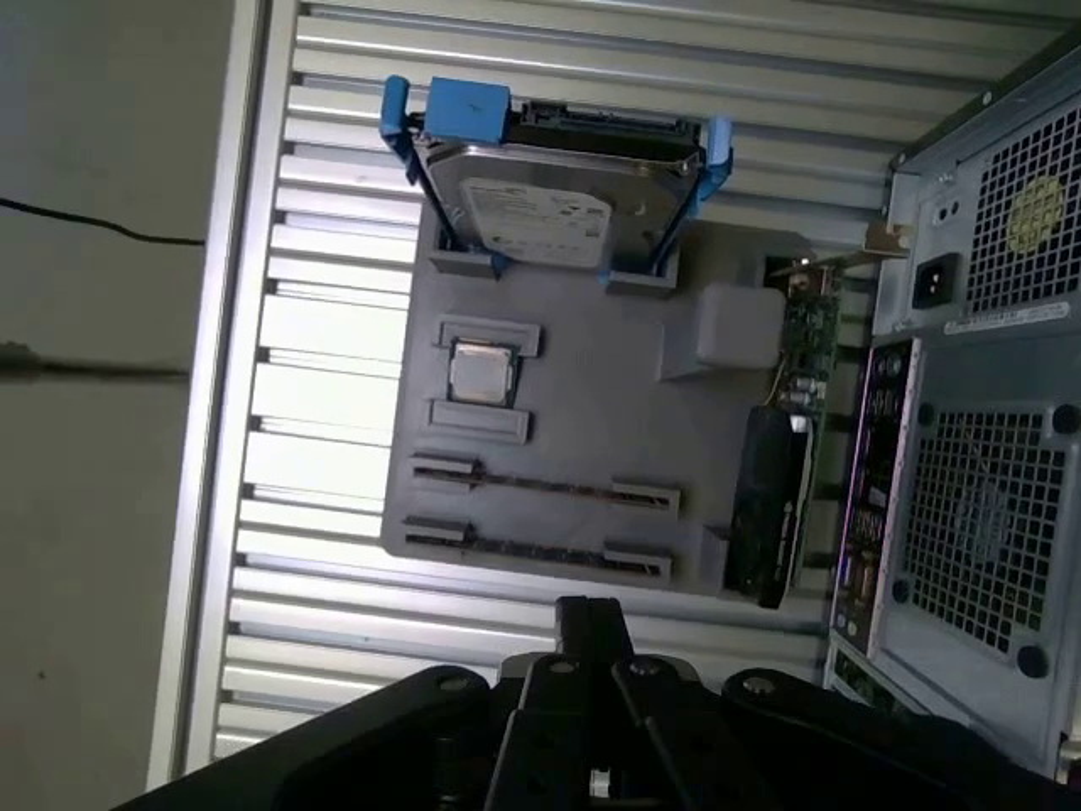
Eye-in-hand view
The width across the CPU @ (x=477, y=374) works out to 35 mm.
Measured from the camera, the closer of the tray @ (x=710, y=424) and the hard drive @ (x=549, y=201) is the hard drive.
From the counter slats @ (x=340, y=610) to the case @ (x=980, y=424) it is 331 mm.
